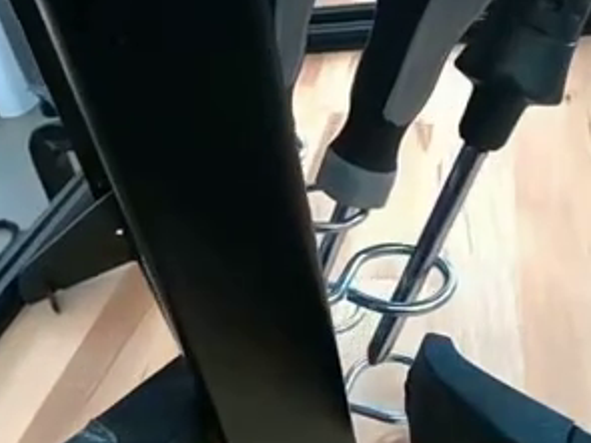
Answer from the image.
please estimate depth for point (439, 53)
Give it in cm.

About 14.0 centimetres.

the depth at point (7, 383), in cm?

Depth: 32.2 centimetres.

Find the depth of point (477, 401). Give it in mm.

Roughly 81 millimetres.

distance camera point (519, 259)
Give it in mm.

344 millimetres from the camera.

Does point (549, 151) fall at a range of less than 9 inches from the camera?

no

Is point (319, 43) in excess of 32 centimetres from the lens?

yes

